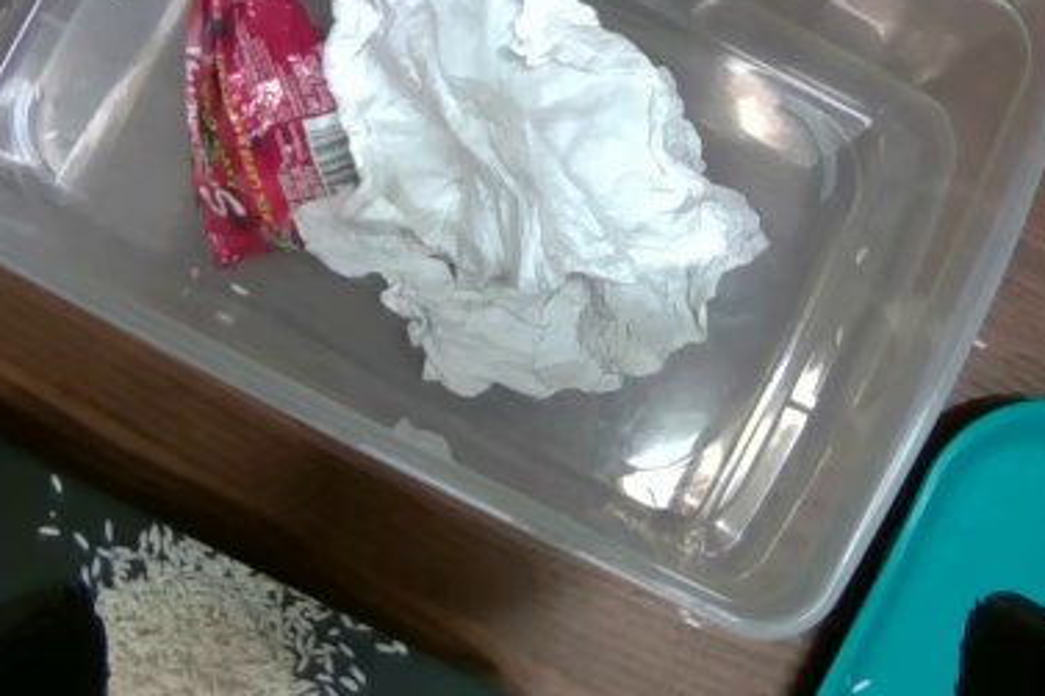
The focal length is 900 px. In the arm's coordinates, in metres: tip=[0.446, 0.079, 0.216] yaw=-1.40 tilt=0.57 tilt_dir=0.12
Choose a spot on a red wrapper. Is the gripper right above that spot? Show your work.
Red wrapper: at (264, 126)
Spot straight below the gripper: (509, 483)
Error right in the image ~ -0.082 m
Error up in the image ~ 0.118 m
Image right, in the arm's axes = (cos(yaw), sin(yaw)) = (cos(-1.40), sin(-1.40)) = (0.170, -0.985)
Image up, in the arm's axes = (-sin(yaw), cos(yaw)) = (0.985, 0.170)
Move = error right * image right + error up * image up = -0.082 * (0.170, -0.985) + 0.118 * (0.985, 0.170) = (0.102, 0.101) m
Target = tip + move = (0.446, 0.079) + (0.102, 0.101) = (0.548, 0.180) m
Length of the move = sqrt(0.102**2 + 0.101**2) = 0.144 m
Lined up (within 0.02 m)? 0.144 >= 0.02, so no
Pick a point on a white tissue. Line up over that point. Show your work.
White tissue: at (536, 214)
Spot straight below the gripper: (509, 483)
Error right in the image ~ 0.008 m
Error up in the image ~ 0.087 m
Image right, in the arm's axes = (cos(yaw), sin(yaw)) = (cos(-1.40), sin(-1.40)) = (0.170, -0.985)
Image up, in the arm's axes = (-sin(yaw), cos(yaw)) = (0.985, 0.170)
Move = error right * image right + error up * image up = 0.008 * (0.170, -0.985) + 0.087 * (0.985, 0.170) = (0.087, 0.007) m
Target = tip + move = (0.446, 0.079) + (0.087, 0.007) = (0.533, 0.086) m
Length of the move = sqrt(0.087**2 + 0.007**2) = 0.087 m
Lined up to begin with (within 0.02 m)? 0.087 >= 0.02, so no
